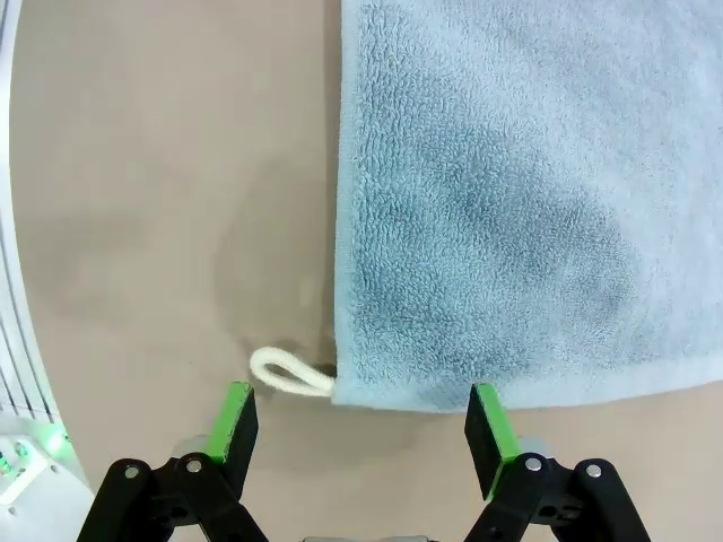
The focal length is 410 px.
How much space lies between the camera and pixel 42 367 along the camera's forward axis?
0.978ft

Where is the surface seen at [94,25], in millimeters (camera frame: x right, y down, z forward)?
(-98, -93, 105)

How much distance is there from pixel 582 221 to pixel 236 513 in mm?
143

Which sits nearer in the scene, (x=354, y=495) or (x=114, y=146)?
(x=114, y=146)

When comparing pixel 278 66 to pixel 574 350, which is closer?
pixel 278 66

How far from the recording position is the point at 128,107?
0.381 feet

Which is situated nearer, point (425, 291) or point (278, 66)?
point (278, 66)

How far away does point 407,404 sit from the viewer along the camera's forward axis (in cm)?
15.3

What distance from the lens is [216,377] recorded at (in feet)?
0.485

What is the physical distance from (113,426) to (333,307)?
120mm

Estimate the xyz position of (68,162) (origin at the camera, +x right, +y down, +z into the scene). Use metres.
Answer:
(-0.110, -0.044, 0.120)

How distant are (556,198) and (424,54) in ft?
0.219

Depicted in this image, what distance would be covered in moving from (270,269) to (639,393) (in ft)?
0.580

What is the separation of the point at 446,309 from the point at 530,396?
0.187 ft

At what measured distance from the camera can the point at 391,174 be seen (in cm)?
12.7

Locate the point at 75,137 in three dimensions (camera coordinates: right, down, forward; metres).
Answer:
(-0.106, -0.052, 0.117)

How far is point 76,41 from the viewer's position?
106 mm

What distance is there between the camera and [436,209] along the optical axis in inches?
5.18

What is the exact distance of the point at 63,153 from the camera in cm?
11.8

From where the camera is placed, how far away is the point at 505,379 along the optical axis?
0.152 meters
